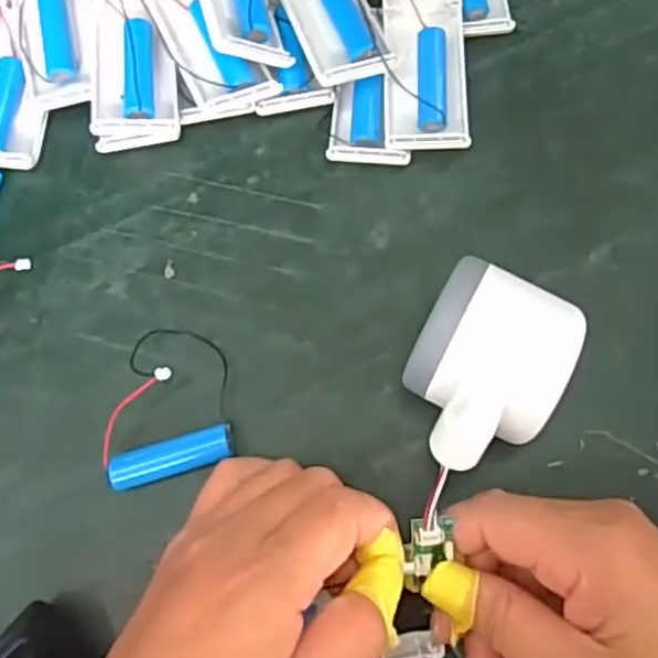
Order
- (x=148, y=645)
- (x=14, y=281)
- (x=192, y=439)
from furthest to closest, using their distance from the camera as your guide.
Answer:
(x=14, y=281) > (x=192, y=439) > (x=148, y=645)

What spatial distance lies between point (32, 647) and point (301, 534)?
0.113 meters

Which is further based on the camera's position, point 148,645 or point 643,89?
point 643,89

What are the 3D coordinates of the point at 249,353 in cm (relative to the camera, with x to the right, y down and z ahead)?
(-3.5, 1.0, 33.3)

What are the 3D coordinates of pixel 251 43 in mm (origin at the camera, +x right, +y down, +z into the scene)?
(-36, -133, 328)

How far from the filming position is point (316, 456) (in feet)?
1.050

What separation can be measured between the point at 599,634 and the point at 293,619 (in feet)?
0.314

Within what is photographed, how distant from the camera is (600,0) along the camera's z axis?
1.171ft

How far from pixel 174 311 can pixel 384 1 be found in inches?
7.14

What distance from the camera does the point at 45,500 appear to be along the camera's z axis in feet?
1.077

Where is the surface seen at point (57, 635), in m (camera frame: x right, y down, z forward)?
(-0.099, 0.110, 0.295)

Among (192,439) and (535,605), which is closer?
(535,605)

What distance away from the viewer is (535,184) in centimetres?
34.0

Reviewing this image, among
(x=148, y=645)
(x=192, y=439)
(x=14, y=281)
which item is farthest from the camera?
(x=14, y=281)

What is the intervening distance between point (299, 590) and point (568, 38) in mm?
285

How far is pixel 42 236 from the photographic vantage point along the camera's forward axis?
1.150 feet

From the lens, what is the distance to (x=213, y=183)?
351 mm

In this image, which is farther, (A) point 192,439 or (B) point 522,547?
(A) point 192,439

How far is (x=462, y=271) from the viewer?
0.922 ft

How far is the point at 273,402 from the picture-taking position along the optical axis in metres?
0.328

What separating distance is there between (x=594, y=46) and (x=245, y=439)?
25.5cm

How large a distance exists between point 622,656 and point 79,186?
0.963ft

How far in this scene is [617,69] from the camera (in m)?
0.349
